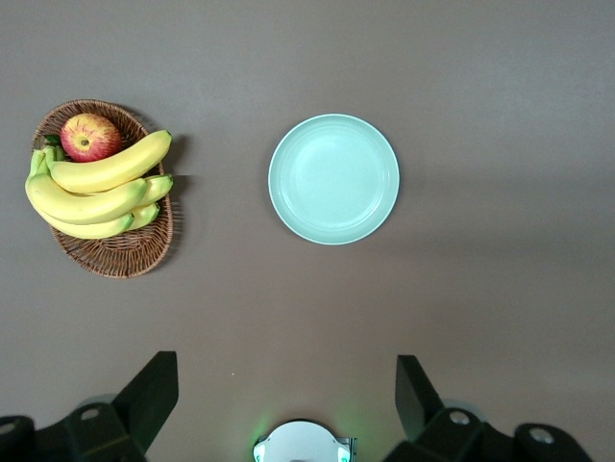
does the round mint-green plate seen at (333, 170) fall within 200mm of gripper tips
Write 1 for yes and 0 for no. 0
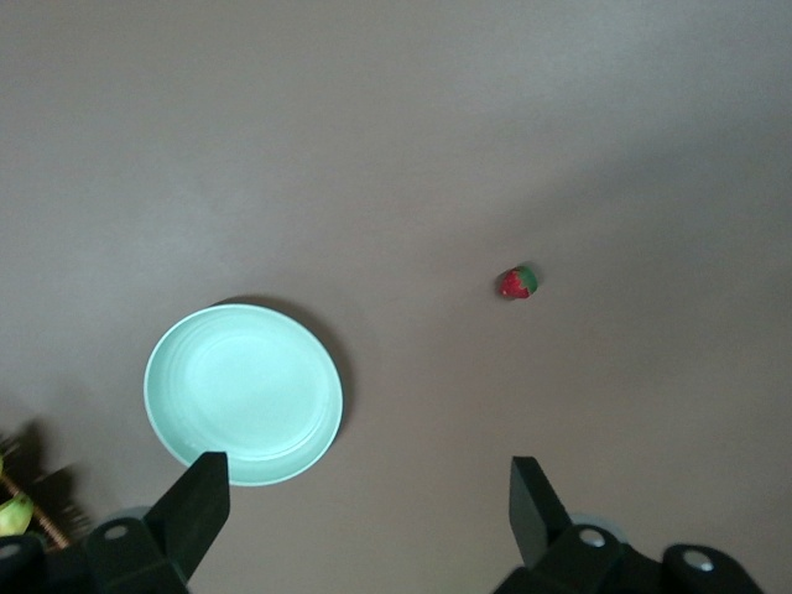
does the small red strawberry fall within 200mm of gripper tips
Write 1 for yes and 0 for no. 0
